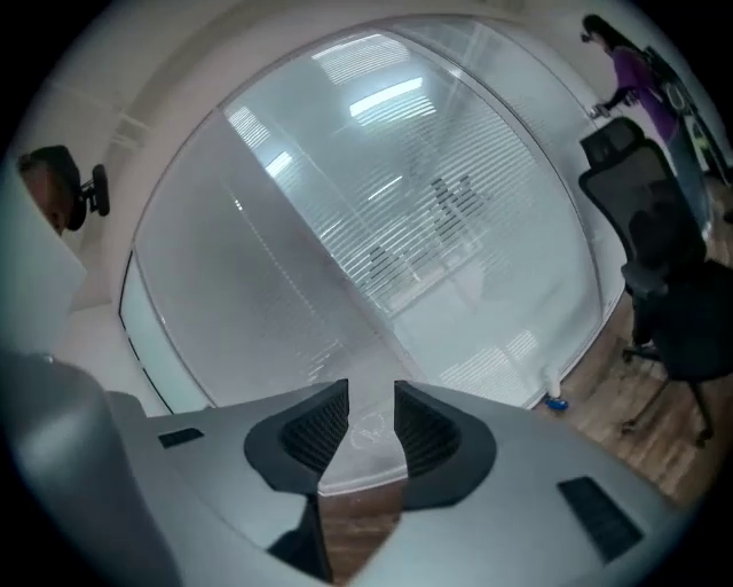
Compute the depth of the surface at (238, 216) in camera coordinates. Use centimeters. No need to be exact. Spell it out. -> Fifty-two centimetres.
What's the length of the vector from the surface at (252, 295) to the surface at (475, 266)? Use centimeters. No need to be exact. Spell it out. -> Seventy-eight centimetres.
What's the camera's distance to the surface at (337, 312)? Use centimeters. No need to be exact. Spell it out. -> Fifty-five centimetres.
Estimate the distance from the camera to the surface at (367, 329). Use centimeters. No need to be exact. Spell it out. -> Fifty-six centimetres.
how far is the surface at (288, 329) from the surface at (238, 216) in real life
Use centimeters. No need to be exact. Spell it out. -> Forty-six centimetres.
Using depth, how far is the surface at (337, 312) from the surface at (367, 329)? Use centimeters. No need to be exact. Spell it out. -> Eleven centimetres.
